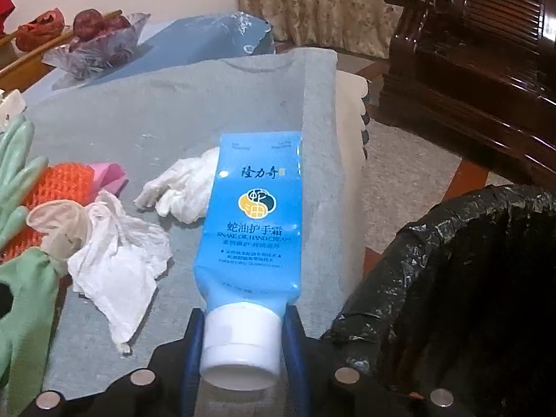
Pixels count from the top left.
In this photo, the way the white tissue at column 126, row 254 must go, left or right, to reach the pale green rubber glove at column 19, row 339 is left.
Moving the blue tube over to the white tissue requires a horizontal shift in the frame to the left.
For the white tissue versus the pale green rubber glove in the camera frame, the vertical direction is up.
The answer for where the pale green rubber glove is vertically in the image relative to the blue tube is down.
